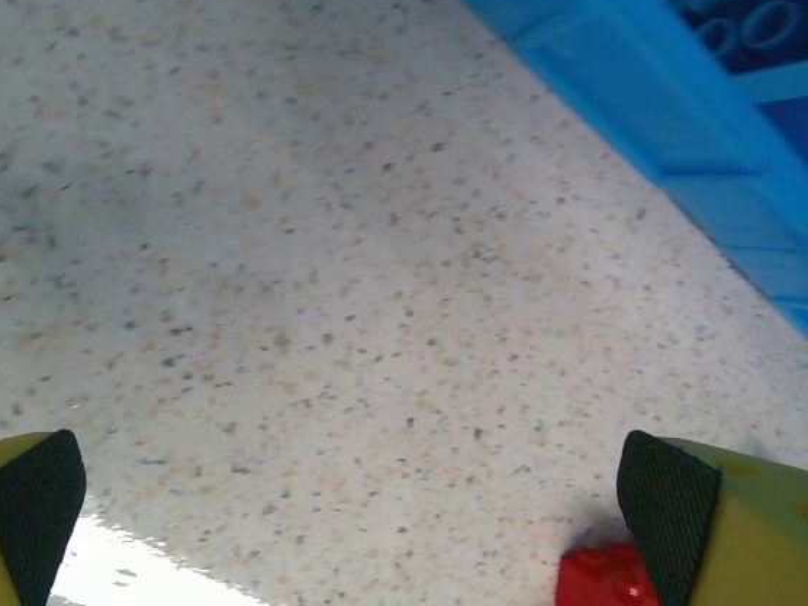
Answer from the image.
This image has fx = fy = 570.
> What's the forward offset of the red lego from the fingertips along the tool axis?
about 6.1 cm
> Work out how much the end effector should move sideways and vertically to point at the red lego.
right: 8.9 cm, down: 12.1 cm
